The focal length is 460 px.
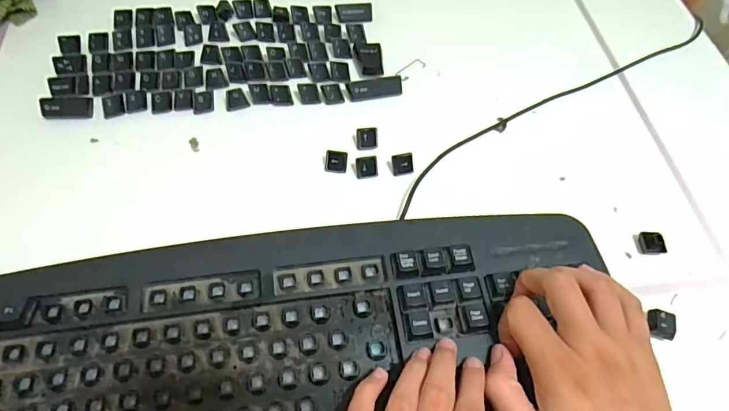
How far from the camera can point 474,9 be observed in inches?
19.68

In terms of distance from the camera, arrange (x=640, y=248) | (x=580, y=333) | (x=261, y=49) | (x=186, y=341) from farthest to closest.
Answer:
(x=261, y=49) → (x=640, y=248) → (x=186, y=341) → (x=580, y=333)

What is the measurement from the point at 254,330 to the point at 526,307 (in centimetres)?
17.1

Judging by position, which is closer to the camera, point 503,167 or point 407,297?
point 407,297

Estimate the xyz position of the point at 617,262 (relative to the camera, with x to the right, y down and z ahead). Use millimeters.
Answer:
(192, 44, 354)

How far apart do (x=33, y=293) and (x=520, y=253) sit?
1.074 feet

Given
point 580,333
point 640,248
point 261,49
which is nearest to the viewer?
point 580,333

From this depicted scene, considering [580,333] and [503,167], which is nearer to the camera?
[580,333]

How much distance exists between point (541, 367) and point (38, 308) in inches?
12.23

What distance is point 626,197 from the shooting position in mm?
384

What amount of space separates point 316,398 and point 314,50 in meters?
0.31

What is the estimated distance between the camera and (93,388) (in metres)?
0.28

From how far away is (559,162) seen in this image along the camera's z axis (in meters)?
0.40

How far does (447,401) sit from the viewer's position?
247 mm

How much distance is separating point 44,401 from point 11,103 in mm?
265

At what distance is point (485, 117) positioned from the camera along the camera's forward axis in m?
0.42

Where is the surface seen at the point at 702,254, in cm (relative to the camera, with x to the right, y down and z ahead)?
(26.1, 3.8, 36.0)

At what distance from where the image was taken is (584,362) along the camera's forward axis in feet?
0.83

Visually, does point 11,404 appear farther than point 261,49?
No

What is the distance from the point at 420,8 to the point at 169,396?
427 mm

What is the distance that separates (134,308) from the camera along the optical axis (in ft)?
0.98

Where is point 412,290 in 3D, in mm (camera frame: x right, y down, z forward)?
(32, 56, 306)

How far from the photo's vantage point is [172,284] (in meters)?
0.31
